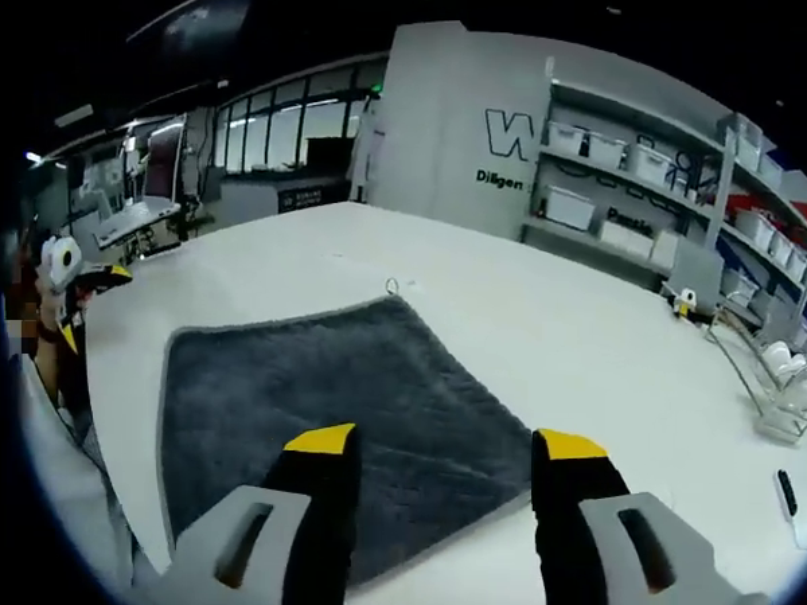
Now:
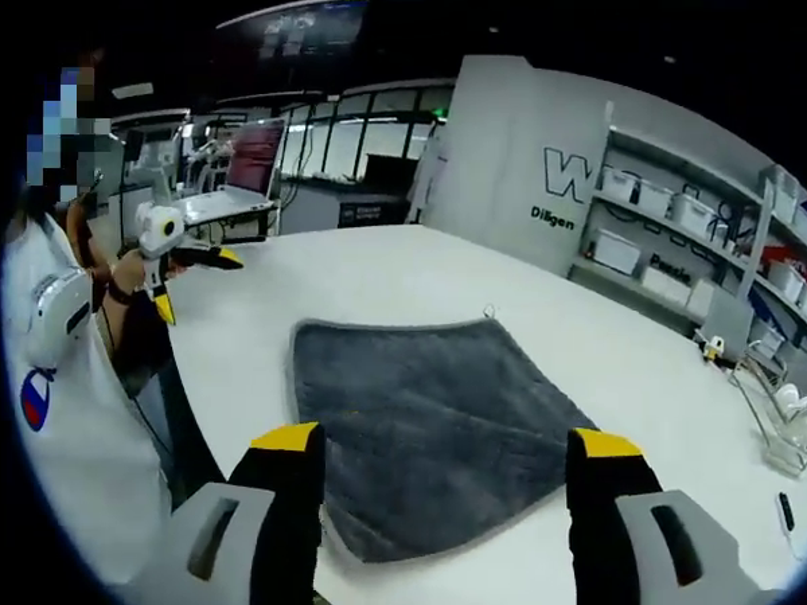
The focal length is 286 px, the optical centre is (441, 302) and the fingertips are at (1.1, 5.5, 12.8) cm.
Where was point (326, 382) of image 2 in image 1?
[194, 398]
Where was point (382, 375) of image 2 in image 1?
[252, 384]
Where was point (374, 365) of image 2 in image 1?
[246, 372]
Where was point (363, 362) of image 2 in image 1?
[235, 370]
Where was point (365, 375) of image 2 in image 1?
[234, 386]
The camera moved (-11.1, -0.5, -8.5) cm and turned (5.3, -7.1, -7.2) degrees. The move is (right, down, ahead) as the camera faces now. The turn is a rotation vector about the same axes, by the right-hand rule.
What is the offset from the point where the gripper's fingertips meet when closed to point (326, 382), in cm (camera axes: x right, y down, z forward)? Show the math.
Same point in image 1: (194, 398)
Lens distortion: too large to triangulate
Depth by eye ~ 31.4 cm
Right of the camera ~ -13.8 cm
Down from the camera ~ 9.6 cm
From the fingertips = (right, down, depth) - fingertips = (-13.8, 9.6, 31.4) - (1.1, 5.5, 12.8) = (-14.9, 4.1, 18.6) cm
Would closing now pinch that exact spot? no
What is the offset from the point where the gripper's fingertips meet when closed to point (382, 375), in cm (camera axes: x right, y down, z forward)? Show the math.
Same point in image 1: (252, 384)
Lens distortion: too large to triangulate
Depth by eye ~ 35.3 cm
Right of the camera ~ -7.5 cm
Down from the camera ~ 9.4 cm
From the fingertips = (right, down, depth) - fingertips = (-7.5, 9.4, 35.3) - (1.1, 5.5, 12.8) = (-8.6, 3.9, 22.5) cm
Would closing now pinch that exact spot? no
